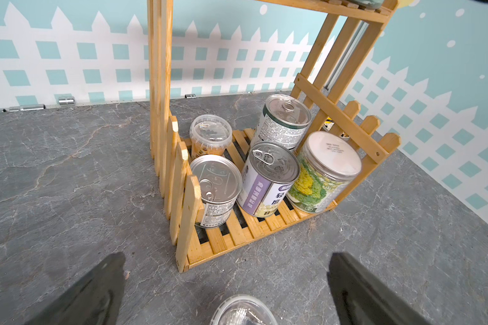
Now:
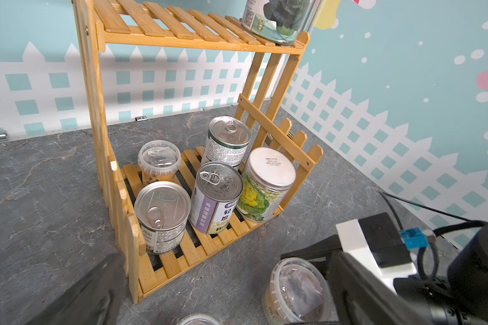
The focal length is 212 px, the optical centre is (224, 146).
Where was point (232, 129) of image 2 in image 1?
[290, 109]
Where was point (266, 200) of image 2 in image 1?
[323, 189]
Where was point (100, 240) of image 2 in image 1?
[150, 206]
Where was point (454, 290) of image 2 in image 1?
out of view
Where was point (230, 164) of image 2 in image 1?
[285, 146]
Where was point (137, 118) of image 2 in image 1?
[186, 96]
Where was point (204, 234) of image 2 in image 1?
[251, 217]
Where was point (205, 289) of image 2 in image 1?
[250, 272]
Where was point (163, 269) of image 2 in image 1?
[209, 244]
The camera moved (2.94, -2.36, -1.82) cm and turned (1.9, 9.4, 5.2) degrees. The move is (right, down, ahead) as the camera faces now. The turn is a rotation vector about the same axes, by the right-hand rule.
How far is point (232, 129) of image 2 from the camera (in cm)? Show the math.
Match in image 1: (290, 109)
Lens distortion: small
Without the rotation = (290, 109) rotated by (-1.9, -9.4, -5.2) degrees = (250, 113)
Parallax in x = 250 - 232 = 18 px
Pixels from centre = 250 - 224 = 26 px
Depth = (focal length * move right - pixels from centre * move ahead) / parallax = (212 * 2.94 - 26 * (-1.82)) / 18 = (623.28 - (-47.32)) / 18 = 670.6 / 18 = 37.3 cm
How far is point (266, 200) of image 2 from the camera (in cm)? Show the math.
Match in image 1: (323, 189)
Lens distortion: small
Without the rotation = (323, 189) rotated by (-1.9, -9.4, -5.2) degrees = (287, 186)
Parallax in x = 287 - 266 = 21 px
Pixels from centre = 287 - 224 = 63 px
Depth = (focal length * move right - pixels from centre * move ahead) / parallax = (212 * 2.94 - 63 * (-1.82)) / 21 = (623.28 - (-114.66)) / 21 = 737.94 / 21 = 35.1 cm
